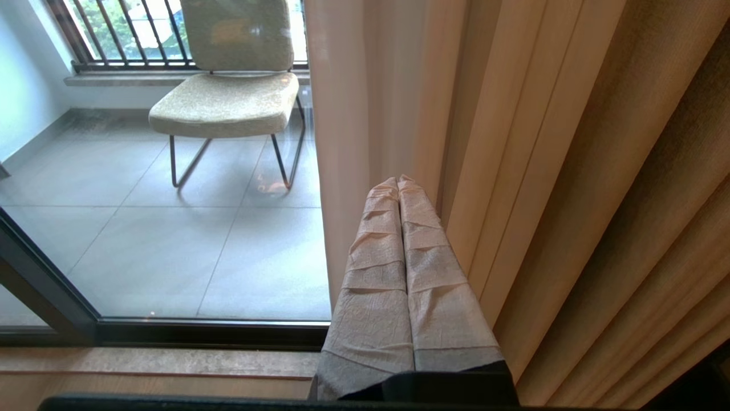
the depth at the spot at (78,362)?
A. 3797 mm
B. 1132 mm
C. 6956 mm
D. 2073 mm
B. 1132 mm
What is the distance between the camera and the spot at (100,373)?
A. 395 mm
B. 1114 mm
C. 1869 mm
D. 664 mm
B. 1114 mm
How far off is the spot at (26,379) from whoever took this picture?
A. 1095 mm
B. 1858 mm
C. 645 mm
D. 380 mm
A. 1095 mm
